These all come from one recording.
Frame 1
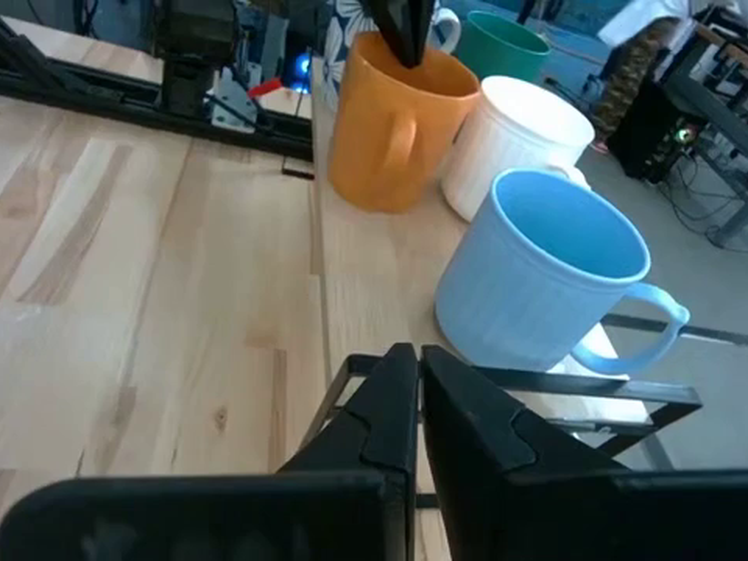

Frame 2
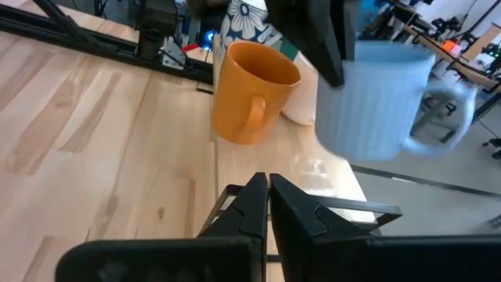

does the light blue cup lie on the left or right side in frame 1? right
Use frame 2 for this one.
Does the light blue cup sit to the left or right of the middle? right
